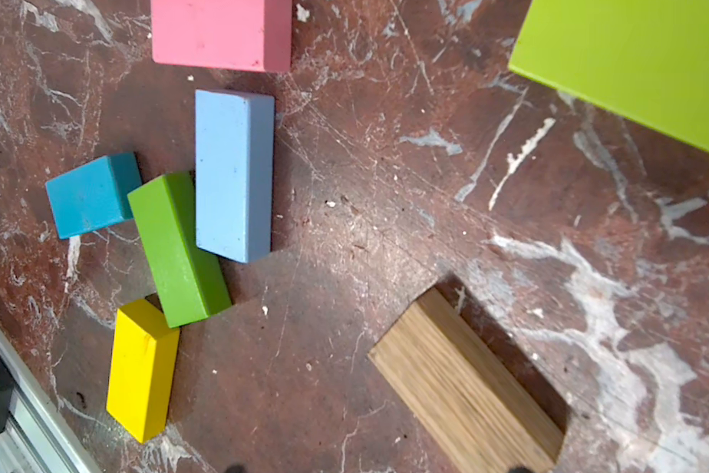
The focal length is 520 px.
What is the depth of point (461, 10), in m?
0.16
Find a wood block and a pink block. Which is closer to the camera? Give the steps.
Wood block: at (464, 395), depth ≈ 16.1 cm
Pink block: at (219, 24), depth ≈ 19.0 cm
Compare the depths: 16.1 < 19.0
Closer: wood block
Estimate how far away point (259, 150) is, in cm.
19.8
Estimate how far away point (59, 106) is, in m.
0.28
